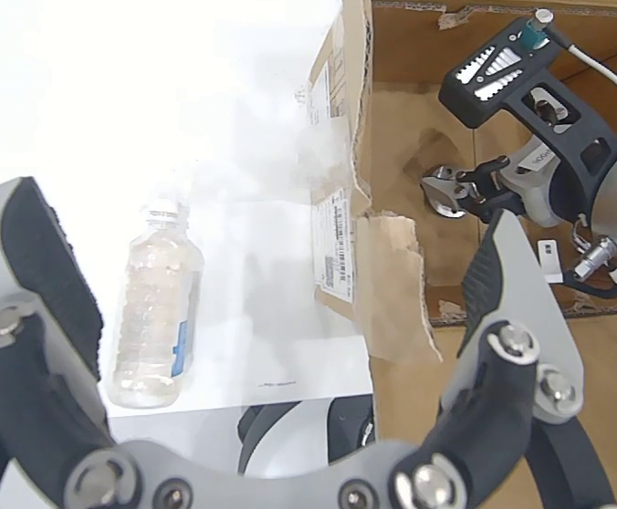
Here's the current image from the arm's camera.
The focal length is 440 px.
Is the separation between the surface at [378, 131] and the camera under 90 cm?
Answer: Yes
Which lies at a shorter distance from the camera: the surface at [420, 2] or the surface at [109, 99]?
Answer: The surface at [420, 2]
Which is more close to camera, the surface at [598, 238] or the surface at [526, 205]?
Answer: The surface at [598, 238]
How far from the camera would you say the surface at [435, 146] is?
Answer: 44.6 cm
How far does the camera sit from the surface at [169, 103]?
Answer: 39.4 cm
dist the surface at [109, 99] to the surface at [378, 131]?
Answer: 26.4 cm
